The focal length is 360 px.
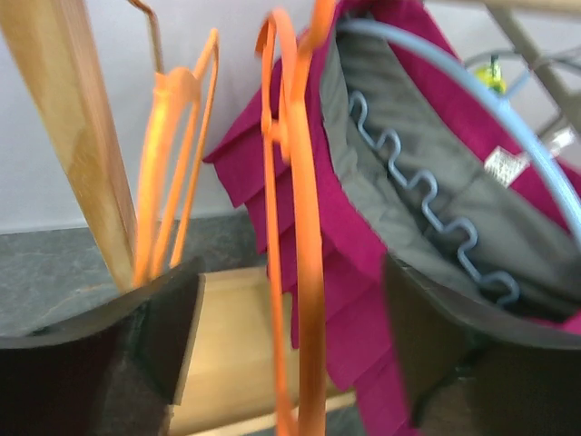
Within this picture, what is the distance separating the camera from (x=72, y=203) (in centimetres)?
58.3

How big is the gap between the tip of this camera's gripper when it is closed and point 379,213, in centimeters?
16.0

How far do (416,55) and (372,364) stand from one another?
0.323m

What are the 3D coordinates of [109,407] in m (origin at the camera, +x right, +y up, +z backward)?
(-0.041, -0.042, -0.078)

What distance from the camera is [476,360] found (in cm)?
7.2

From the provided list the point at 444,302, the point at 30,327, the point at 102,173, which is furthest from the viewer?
the point at 30,327

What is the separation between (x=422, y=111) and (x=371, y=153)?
0.055 metres

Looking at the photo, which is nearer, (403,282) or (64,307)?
(403,282)

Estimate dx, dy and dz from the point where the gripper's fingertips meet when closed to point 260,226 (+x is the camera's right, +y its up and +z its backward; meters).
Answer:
(-0.055, 0.007, -0.415)

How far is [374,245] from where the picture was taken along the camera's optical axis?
0.268 meters

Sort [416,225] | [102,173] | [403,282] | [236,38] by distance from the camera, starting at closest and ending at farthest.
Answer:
1. [403,282]
2. [102,173]
3. [416,225]
4. [236,38]

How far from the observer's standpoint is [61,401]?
6.3 cm

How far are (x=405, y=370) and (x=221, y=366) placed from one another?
48.9 cm

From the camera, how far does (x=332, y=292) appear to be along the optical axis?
0.417 m

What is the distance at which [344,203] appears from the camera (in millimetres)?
287

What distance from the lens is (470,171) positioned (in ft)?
0.914

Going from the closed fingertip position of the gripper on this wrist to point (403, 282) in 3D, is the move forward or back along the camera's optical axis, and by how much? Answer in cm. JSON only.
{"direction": "back", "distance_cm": 2.9}

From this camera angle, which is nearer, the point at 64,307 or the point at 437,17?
the point at 437,17

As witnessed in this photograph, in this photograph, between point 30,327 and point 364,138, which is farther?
point 30,327

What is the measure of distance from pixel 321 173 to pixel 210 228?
1.421ft

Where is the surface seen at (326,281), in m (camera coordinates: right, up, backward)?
(0.037, -0.074, -0.426)

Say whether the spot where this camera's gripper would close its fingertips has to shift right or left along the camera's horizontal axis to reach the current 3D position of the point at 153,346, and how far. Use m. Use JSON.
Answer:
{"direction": "left", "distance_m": 0.039}

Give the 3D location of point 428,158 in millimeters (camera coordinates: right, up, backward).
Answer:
(111, 51, -294)

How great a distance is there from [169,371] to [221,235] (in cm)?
57.2

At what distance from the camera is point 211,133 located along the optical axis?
0.532 m

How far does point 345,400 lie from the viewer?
0.523 metres

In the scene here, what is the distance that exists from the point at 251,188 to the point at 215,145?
0.095 m
